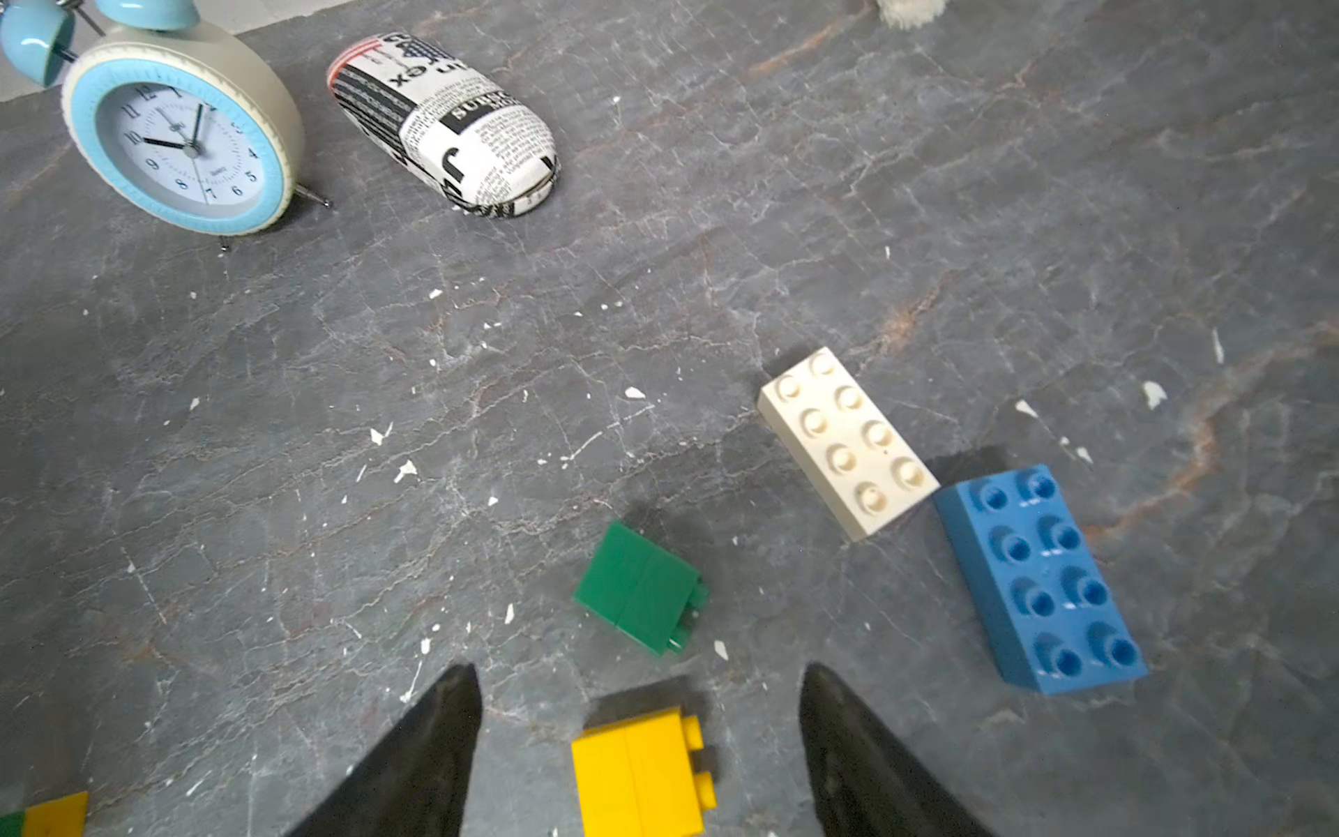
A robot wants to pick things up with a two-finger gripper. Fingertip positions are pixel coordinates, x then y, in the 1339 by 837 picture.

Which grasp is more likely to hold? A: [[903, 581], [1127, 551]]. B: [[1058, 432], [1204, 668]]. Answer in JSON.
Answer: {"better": "A", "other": "misses"}

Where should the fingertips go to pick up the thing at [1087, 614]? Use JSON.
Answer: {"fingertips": [[932, 596], [1112, 570]]}

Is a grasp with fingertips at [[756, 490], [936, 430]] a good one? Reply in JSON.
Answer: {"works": true}

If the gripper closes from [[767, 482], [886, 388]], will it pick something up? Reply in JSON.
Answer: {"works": true}

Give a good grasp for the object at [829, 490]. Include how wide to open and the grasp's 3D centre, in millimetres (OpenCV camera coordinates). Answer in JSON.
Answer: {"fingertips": [[780, 483], [891, 408]], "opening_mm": 54, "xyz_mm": [78, 10, 190]}

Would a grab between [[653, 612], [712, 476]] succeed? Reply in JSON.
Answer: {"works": false, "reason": "finger_hits_object"}

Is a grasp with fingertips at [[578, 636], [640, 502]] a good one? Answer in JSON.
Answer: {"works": true}

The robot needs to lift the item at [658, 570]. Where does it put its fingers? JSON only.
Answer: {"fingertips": [[612, 658], [679, 524]]}

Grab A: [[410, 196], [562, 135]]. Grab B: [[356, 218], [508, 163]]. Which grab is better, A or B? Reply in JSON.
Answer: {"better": "A", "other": "finger_hits_object"}

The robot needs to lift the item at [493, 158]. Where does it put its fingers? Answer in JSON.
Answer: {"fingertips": [[409, 205], [521, 96]]}

